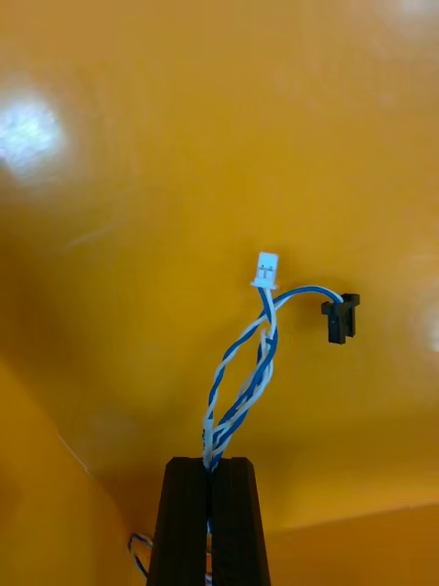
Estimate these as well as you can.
For this image, determine the depth of point x=287, y=464. 12.4 cm.
Can you tell me which is farther away, point x=243, y=113 or point x=105, y=351? Point x=105, y=351.
From this vantage point, how far off is point x=181, y=312? 10.0 cm.
Would you say point x=392, y=350 sits under 20 cm away from the camera? Yes.
Please verify whether the lens is less than 6 cm from point x=362, y=241. No.
